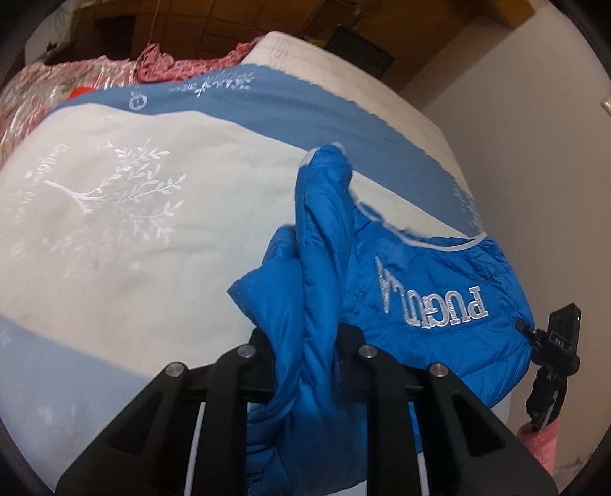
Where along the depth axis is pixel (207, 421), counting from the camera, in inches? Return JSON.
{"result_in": 1.7}
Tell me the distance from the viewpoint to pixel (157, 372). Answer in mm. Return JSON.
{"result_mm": 165}
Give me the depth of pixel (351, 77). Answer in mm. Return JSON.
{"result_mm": 668}
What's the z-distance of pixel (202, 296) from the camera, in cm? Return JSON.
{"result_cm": 21.1}
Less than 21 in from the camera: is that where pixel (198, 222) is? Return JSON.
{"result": true}
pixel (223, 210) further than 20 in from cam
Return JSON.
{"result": false}
